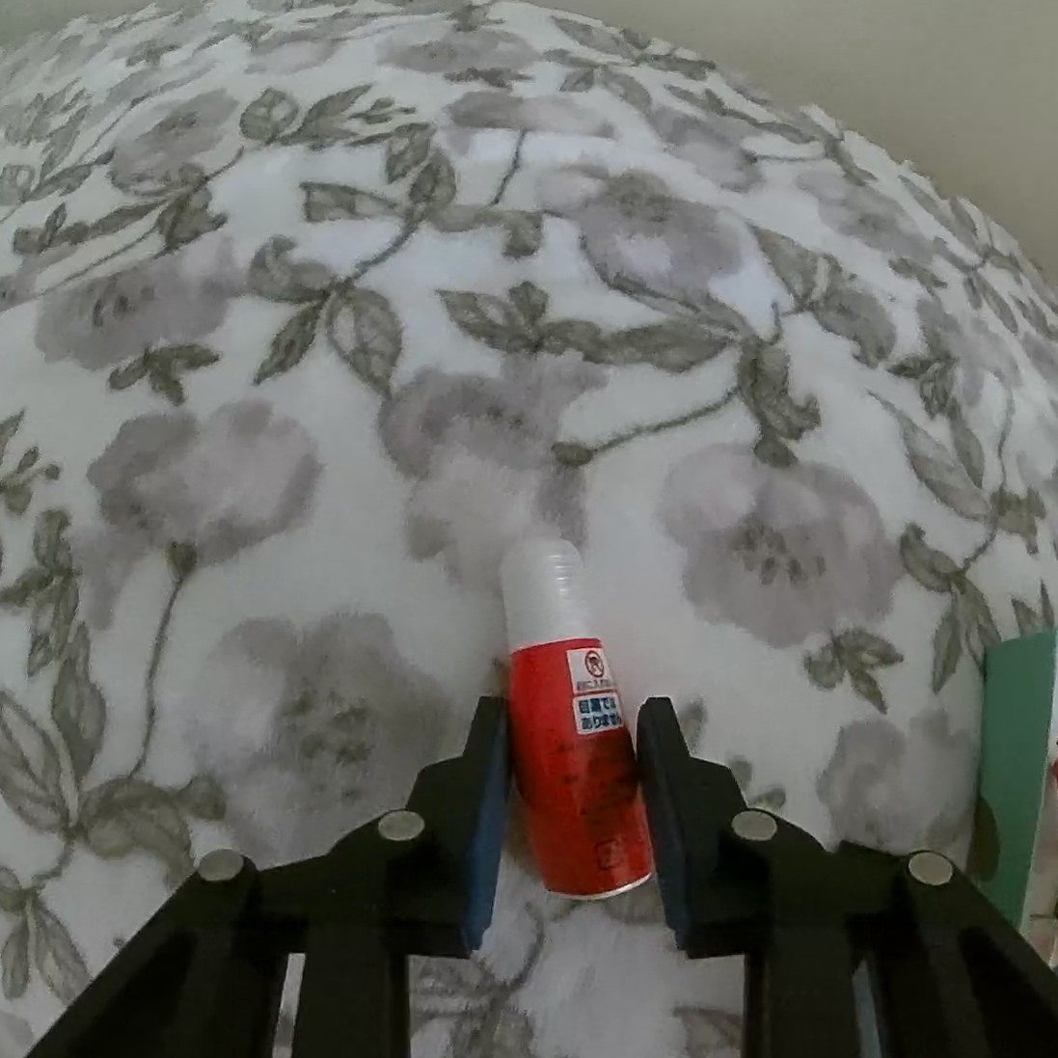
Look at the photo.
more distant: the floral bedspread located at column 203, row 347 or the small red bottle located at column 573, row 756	the floral bedspread
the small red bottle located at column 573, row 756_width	22 mm
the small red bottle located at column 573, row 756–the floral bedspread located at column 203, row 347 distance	147 mm
